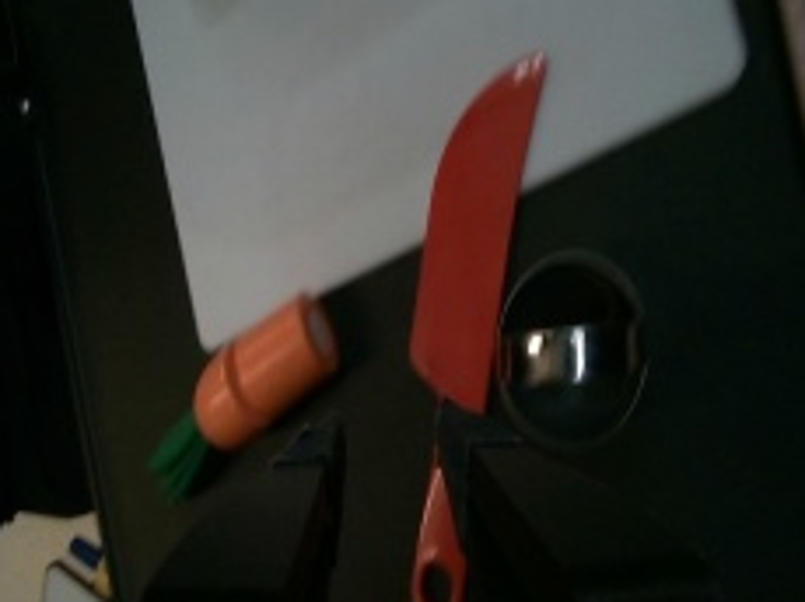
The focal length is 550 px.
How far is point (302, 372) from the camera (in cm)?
26.1
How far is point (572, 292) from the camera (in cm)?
20.8
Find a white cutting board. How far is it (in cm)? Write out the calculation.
Position in the image: (309, 89)
Endpoints: (162, 135), (732, 19)
Span in pixels = sqrt((732 - 162)**2 + (135 - 19)**2) = 582 px
Actual span ~ 27.7 cm
Depth = focal length * actual span / span in pixels = 550 * 27.7 / 582 = 26.2 cm
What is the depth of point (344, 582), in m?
0.283
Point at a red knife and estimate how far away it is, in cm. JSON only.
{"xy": [477, 187], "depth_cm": 24.1}
